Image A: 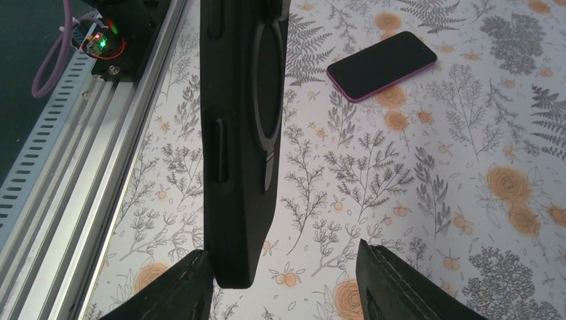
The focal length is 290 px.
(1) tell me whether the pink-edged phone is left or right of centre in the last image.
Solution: right
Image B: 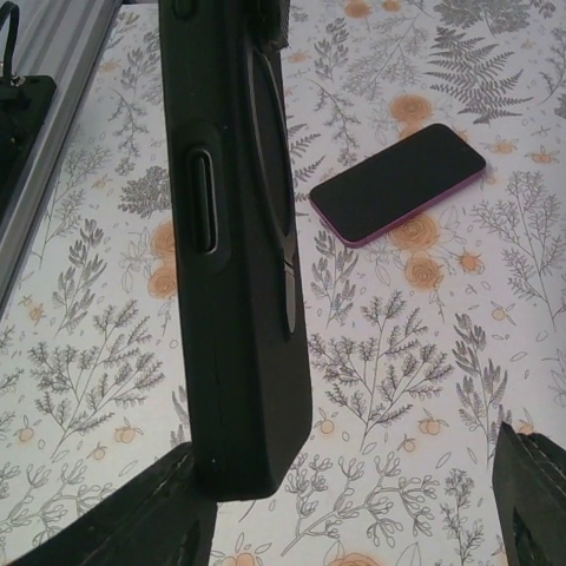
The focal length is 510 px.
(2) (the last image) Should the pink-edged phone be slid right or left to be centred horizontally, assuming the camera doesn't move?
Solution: left
